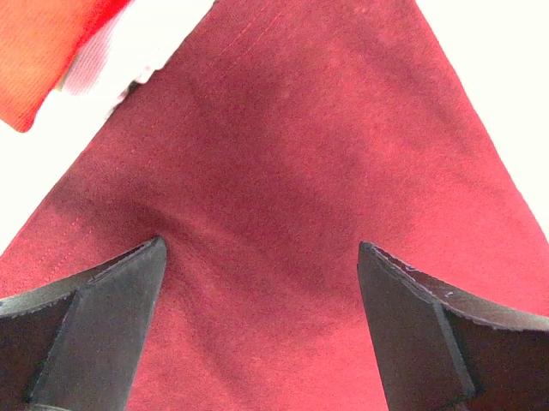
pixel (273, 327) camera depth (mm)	186
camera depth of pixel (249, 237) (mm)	161
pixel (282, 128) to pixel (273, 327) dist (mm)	109
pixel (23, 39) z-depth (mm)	74
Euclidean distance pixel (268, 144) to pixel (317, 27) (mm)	50
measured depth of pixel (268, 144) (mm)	146
